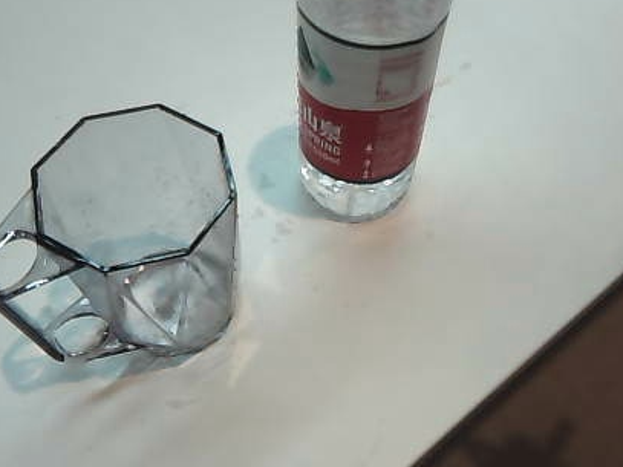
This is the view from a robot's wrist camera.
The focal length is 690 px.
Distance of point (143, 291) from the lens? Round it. 27 cm
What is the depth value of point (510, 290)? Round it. 37 cm
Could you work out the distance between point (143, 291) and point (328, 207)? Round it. 14 cm
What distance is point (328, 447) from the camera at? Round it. 32 cm
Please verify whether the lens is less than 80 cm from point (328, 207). yes
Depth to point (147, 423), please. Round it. 32 cm
